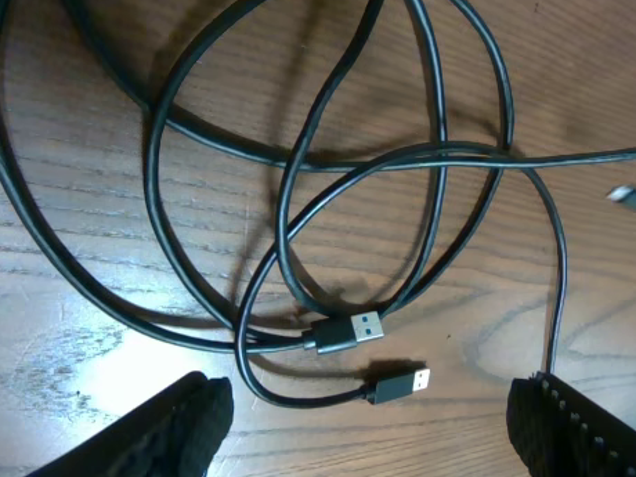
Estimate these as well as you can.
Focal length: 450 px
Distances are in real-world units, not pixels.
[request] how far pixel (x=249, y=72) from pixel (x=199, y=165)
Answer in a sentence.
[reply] They're about 1.4 in apart.
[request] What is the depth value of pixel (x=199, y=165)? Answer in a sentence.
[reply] Its depth is about 6.4 in.
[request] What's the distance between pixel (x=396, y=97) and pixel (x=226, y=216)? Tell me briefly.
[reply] About 3.3 in.
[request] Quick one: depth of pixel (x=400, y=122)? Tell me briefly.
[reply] 7.4 in from the camera.
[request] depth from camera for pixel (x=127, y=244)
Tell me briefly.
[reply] Maybe 6.4 in.
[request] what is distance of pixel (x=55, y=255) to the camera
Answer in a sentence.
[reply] The camera is 6.1 in from pixel (x=55, y=255).
